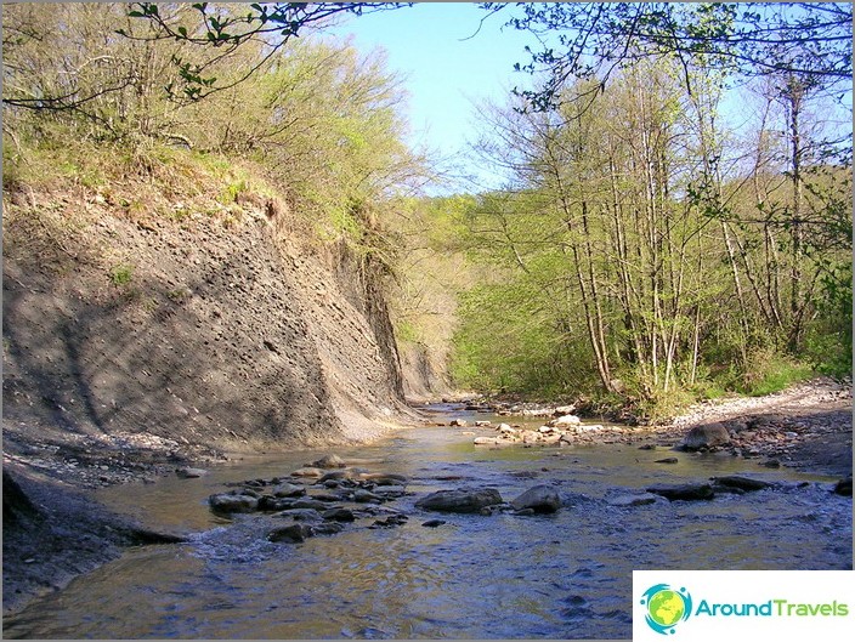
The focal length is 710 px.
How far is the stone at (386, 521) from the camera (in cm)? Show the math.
Endpoints: (369, 526), (408, 518)
Actual size: about 35.9 cm
Apparent size = sqrt((408 - 369)^2 + (526 - 518)^2) = 40 px
Depth = focal length * actual size / apparent size = 710 * 35.9 / 40 = 637.2 cm
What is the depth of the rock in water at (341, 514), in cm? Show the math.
Endpoints: (321, 515), (354, 515)
Actual size: about 30.2 cm
Apparent size = 354 - 321 = 33 px
Depth = focal length * actual size / apparent size = 710 * 30.2 / 33 = 649.8 cm
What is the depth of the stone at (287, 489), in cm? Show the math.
Endpoints: (272, 490), (306, 490)
Actual size: about 36.4 cm
Apparent size = 306 - 272 = 34 px
Depth = focal length * actual size / apparent size = 710 * 36.4 / 34 = 760.1 cm
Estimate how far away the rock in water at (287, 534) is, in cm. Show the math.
Endpoints: (267, 537), (313, 533)
Actual size: about 37.0 cm
Apparent size = sqrt((313 - 267)^2 + (537 - 533)^2) = 46 px
Depth = focal length * actual size / apparent size = 710 * 37.0 / 46 = 571.1 cm
